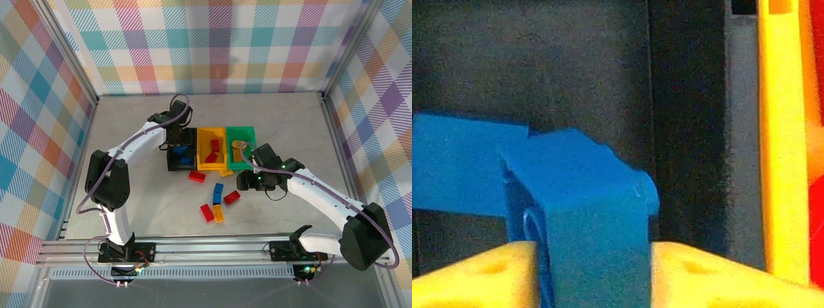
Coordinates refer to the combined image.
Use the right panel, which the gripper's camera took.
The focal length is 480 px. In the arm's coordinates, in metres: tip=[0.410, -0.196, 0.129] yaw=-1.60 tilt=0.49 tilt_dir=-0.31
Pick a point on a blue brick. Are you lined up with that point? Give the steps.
Blue brick: pixel (590, 245)
Spot straight below the gripper: (595, 268)
Gap right in the picture ≈ -0.002 m
Gap up in the picture ≈ 0.007 m
Picture right, in the arm's axes = (cos(yaw), sin(yaw)) = (cos(-1.60), sin(-1.60)) = (-0.029, -1.000)
Picture up, in the arm's axes = (-sin(yaw), cos(yaw)) = (1.000, -0.029)
Move = gap right × picture right + gap up × picture up = -0.002 × (-0.029, -1.000) + 0.007 × (1.000, -0.029) = (0.007, 0.002) m
Goal = tip + move = (0.410, -0.196) + (0.007, 0.002) = (0.417, -0.194) m
Distance to move = √(0.007² + 0.002²) = 0.007 m
Lined up (within 0.02 m)? 0.007 < 0.02, so yes
